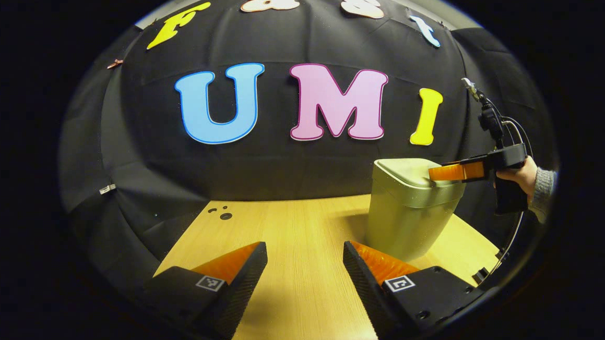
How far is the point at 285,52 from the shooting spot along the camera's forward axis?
41.6cm

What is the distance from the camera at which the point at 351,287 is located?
29.3cm

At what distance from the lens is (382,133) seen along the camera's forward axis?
1.832ft

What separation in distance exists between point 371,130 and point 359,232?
0.41m

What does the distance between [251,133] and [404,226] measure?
532mm

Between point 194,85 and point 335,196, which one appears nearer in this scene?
point 194,85

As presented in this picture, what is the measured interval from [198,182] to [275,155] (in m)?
0.35

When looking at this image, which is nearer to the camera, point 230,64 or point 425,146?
point 230,64

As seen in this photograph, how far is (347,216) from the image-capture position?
596 mm

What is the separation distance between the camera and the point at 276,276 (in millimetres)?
342

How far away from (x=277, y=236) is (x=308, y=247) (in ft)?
0.36

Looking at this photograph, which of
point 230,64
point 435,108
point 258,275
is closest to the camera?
point 258,275

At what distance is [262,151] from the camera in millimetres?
569

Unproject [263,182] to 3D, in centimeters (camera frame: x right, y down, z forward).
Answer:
(-15.0, 5.4, 63.4)

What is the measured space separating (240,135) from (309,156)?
256mm

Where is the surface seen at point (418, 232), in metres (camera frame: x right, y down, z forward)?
(0.255, 0.155, 0.276)

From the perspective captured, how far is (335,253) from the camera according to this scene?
41.7 centimetres

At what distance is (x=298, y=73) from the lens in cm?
45.5

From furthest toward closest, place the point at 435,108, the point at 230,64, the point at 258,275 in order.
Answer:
1. the point at 435,108
2. the point at 230,64
3. the point at 258,275

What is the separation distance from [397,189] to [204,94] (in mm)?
632

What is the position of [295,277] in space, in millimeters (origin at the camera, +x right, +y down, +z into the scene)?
(-17, 307, 339)

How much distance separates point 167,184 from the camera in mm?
558
